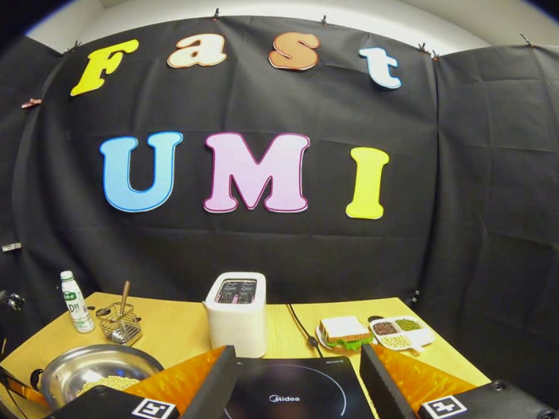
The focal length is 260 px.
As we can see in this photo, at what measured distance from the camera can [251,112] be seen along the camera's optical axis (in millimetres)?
890

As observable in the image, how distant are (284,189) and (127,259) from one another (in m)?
0.682

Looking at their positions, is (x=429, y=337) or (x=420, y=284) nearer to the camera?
(x=429, y=337)

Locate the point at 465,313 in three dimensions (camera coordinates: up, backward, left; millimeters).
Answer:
(-467, -763, -768)

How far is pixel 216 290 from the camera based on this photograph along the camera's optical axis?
563 mm

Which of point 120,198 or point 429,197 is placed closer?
point 120,198

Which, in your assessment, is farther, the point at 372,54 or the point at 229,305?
the point at 372,54

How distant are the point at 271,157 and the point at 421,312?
3.342 feet

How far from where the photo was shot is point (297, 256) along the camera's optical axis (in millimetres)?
937

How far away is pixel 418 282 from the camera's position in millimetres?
1017

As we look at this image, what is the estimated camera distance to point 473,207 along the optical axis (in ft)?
2.716

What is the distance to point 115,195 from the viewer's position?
82.6cm

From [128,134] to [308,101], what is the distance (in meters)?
0.712

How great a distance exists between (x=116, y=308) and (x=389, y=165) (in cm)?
117.7

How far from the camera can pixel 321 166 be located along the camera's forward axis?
93.5 cm

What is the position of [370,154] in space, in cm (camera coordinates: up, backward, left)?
(25.6, -96.0, -36.0)

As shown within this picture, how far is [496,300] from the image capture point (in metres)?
0.646

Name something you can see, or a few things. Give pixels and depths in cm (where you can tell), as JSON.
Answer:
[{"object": "sandwich plate", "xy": [343, 333], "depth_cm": 52.3}, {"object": "pot", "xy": [96, 368]}, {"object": "bean tray", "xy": [400, 332], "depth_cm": 54.2}, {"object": "white toaster", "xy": [239, 314], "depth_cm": 47.1}, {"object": "cooktop", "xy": [284, 411], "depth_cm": 26.8}]
